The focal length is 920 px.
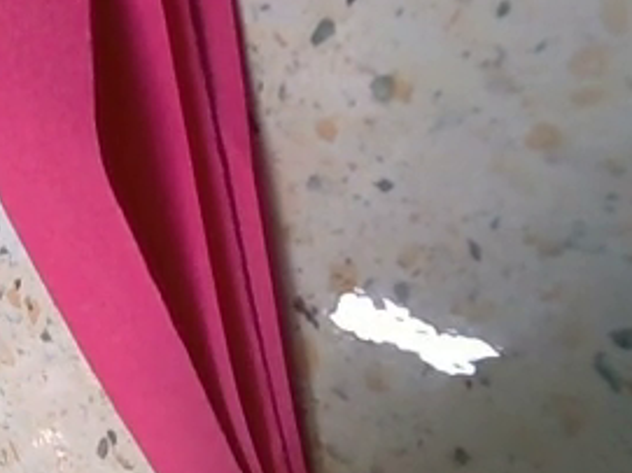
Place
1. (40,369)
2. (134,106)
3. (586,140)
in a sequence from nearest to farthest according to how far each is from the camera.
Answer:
(586,140)
(134,106)
(40,369)

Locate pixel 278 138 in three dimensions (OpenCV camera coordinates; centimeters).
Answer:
(-0.3, -0.8, 7.4)

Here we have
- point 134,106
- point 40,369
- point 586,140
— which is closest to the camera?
point 586,140

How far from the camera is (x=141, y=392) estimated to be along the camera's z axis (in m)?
0.090

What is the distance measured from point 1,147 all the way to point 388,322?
47 millimetres

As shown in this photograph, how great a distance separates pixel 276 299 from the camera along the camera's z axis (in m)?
0.078

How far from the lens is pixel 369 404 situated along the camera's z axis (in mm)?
75

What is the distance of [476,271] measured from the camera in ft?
0.218

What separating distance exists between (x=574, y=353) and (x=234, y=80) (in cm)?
3.3

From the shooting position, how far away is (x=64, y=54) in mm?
84

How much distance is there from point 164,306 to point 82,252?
12mm

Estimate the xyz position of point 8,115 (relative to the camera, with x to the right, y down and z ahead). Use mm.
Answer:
(-31, -12, 92)

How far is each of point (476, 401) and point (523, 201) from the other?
16mm

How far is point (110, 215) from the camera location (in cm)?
8.6

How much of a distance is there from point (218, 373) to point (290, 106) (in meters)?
0.025

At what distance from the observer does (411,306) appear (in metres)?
0.070

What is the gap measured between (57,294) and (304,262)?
33 mm

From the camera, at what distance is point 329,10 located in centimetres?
6.9

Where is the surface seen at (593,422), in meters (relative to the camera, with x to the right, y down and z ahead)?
(0.019, 0.013, 0.064)

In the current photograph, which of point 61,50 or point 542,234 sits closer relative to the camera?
point 542,234

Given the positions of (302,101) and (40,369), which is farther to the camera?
(40,369)

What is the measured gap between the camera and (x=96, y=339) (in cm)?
9.3

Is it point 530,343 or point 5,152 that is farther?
point 5,152
